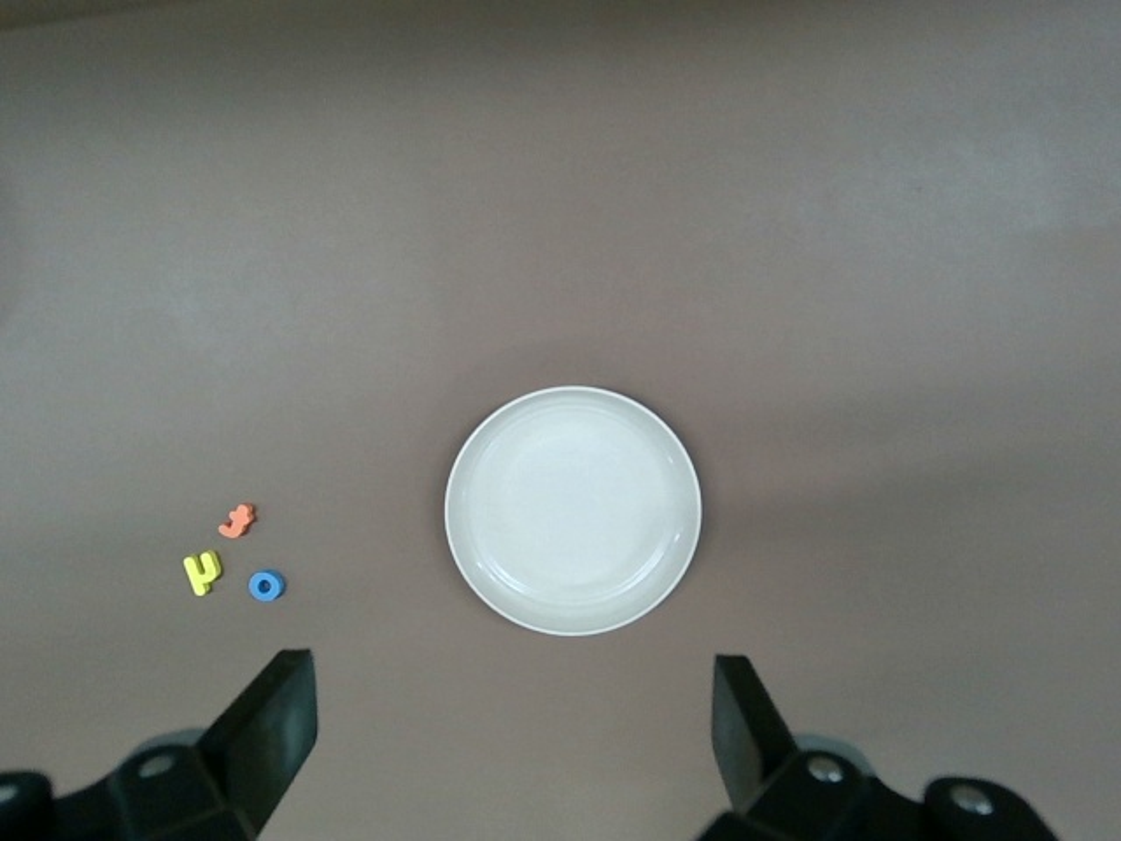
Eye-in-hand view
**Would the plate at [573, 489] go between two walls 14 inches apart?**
yes

